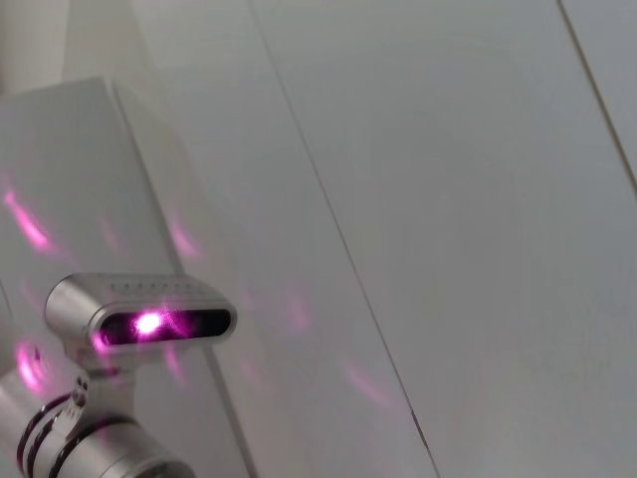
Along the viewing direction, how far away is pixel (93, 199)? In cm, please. 138.1
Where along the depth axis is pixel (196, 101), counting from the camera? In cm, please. 97.4
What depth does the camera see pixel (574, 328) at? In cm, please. 45.9
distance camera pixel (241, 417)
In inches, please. 52.2
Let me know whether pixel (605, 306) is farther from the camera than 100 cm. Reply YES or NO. NO
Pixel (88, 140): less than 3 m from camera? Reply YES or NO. YES
